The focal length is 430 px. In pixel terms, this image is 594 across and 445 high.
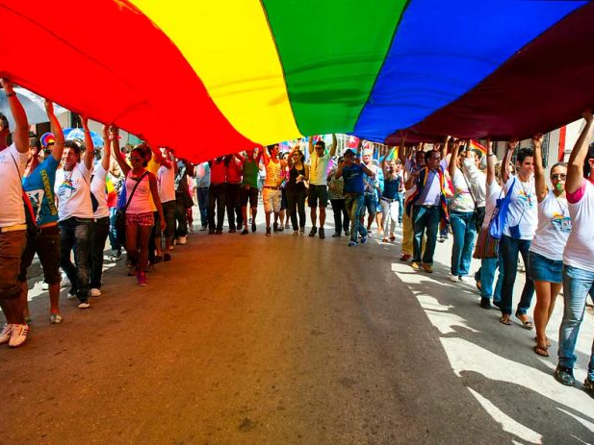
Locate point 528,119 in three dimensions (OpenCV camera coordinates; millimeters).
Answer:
(2110, -941, 3938)

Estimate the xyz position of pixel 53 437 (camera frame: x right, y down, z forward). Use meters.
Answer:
(-1.52, 1.35, 2.69)

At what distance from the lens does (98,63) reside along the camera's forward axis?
367 centimetres

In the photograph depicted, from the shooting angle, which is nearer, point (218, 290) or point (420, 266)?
point (218, 290)

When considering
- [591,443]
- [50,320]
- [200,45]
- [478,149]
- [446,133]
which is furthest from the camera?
[478,149]

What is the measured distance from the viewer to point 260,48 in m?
3.53

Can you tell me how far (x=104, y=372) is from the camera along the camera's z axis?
11.6ft

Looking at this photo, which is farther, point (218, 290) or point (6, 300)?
point (218, 290)

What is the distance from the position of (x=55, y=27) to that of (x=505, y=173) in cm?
472

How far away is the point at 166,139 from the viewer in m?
6.15

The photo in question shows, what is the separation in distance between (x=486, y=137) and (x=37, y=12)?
4.39 metres

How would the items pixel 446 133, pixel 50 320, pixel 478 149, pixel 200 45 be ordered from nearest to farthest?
pixel 200 45 → pixel 50 320 → pixel 446 133 → pixel 478 149

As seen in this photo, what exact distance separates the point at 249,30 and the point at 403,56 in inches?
53.0

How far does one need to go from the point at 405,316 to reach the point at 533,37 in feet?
10.9

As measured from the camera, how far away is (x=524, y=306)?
5.16 meters

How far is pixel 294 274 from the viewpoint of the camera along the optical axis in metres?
6.99

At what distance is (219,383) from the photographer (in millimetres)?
3415

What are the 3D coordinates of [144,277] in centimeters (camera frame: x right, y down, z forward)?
(-222, 80, 629)

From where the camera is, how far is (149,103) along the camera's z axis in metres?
4.56

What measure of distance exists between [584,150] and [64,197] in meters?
5.30

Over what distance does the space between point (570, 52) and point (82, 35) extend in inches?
131

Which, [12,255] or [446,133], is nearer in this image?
[12,255]

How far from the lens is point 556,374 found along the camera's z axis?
374 cm
